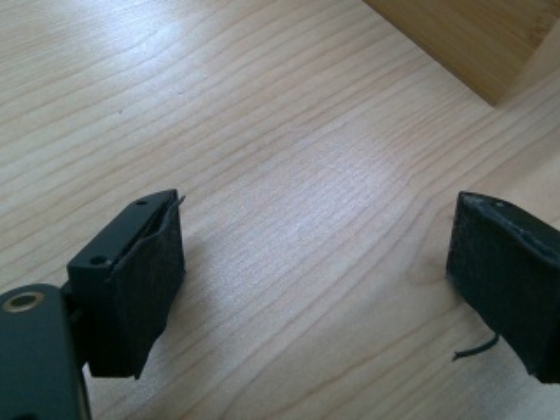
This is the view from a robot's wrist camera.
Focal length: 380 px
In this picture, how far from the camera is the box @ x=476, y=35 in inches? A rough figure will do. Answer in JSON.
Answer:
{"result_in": 5}
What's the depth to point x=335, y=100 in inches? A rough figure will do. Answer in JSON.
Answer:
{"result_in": 5}
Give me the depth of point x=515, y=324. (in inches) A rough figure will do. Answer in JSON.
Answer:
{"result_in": 3}
